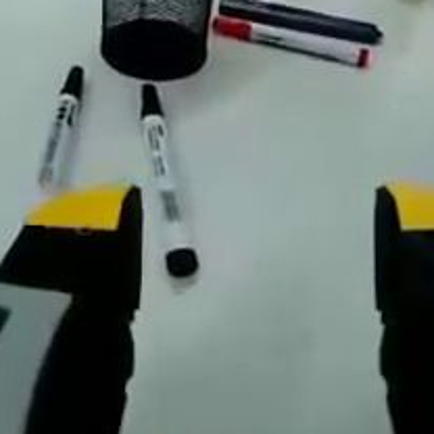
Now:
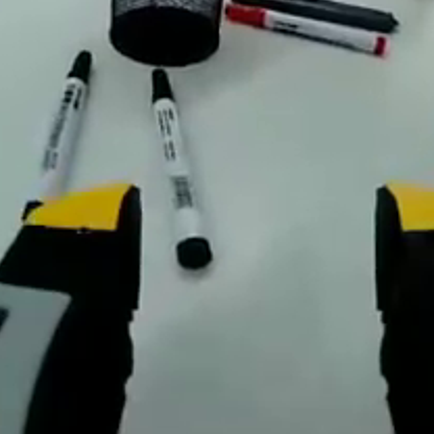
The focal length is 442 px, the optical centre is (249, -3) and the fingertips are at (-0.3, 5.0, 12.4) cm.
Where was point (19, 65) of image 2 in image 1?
[12, 79]
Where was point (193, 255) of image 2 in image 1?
[180, 265]
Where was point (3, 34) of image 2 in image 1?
out of view
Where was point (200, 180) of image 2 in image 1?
[188, 194]
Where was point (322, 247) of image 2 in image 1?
[311, 258]
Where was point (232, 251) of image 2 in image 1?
[220, 262]
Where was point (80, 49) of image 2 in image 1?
[72, 64]
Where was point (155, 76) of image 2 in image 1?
[144, 91]
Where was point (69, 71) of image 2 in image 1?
[62, 88]
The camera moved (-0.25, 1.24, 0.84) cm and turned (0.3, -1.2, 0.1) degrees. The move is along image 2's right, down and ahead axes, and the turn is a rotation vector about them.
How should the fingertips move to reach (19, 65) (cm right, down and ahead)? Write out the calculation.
In image 1: (12, 79)
Lens distortion: too large to triangulate
Estimated depth: about 25.9 cm
Right of the camera: about -15.0 cm
Down from the camera: about 4.4 cm
From the fingertips = (right, down, depth) - fingertips = (-15.0, 4.4, 25.9) - (-0.3, 5.0, 12.4) = (-14.7, -0.6, 13.5) cm
Is that point where the fingertips would close? no
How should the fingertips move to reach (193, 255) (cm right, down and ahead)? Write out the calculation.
In image 1: (180, 265)
Lens distortion: too large to triangulate
Estimated depth: about 15.3 cm
Right of the camera: about -2.2 cm
Down from the camera: about 10.2 cm
From the fingertips = (right, down, depth) - fingertips = (-2.2, 10.2, 15.3) - (-0.3, 5.0, 12.4) = (-1.9, 5.2, 2.9) cm
Is that point where the fingertips would close? no
